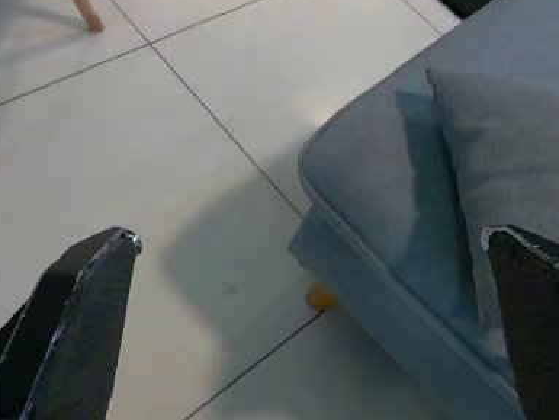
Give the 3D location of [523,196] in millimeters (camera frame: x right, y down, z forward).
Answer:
(186, -10, 458)

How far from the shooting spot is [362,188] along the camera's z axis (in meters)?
0.554

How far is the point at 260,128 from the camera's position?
1.031 m

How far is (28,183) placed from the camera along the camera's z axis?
886 mm

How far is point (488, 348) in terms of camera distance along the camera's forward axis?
1.367 ft

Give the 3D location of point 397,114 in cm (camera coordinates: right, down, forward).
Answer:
(11.8, -9.7, 59.8)

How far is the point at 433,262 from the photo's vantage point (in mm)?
521

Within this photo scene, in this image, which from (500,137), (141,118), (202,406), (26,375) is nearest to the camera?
(26,375)

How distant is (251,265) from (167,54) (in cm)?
42.9

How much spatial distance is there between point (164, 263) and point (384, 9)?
74.5 centimetres

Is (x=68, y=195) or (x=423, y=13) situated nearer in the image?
(x=68, y=195)

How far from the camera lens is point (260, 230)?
3.070 feet

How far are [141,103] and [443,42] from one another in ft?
1.708

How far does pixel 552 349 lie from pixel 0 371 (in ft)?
0.244

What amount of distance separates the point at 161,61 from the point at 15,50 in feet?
0.807

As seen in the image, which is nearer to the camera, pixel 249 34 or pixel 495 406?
pixel 495 406

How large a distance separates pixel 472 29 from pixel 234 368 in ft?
1.786

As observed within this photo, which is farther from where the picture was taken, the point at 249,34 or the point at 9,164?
the point at 249,34

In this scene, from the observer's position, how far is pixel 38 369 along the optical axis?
0.072 metres

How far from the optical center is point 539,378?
9.0 cm

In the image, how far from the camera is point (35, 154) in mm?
912

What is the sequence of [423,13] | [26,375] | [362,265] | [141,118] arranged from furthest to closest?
1. [423,13]
2. [141,118]
3. [362,265]
4. [26,375]

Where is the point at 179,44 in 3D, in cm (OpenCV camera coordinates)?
(-18.5, -30.5, 108.5)
